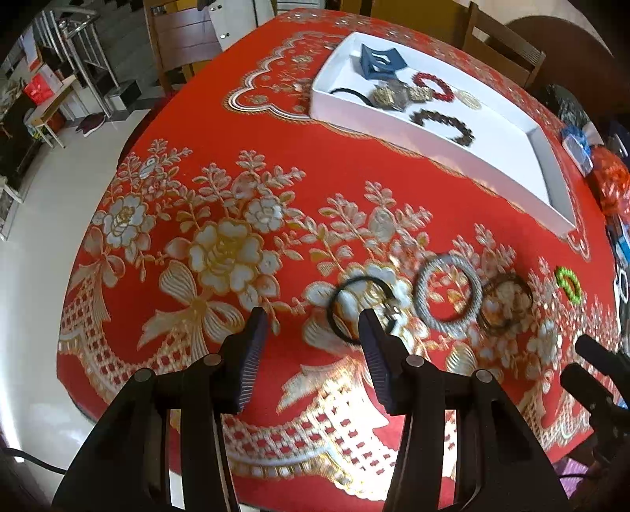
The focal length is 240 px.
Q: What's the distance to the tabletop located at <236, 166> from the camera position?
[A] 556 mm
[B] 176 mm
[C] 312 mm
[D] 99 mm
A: [B]
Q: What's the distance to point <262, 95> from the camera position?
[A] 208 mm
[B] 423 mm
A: [A]
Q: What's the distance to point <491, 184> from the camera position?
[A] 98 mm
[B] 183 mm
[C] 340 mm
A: [B]
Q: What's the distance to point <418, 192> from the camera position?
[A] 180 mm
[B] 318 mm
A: [A]
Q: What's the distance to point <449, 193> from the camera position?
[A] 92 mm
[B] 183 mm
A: [B]
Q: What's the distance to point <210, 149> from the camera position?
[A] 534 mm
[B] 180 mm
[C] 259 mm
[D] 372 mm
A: [B]
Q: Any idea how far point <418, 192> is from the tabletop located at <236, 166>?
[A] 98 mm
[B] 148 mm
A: [B]
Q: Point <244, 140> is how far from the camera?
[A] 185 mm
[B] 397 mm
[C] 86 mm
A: [A]
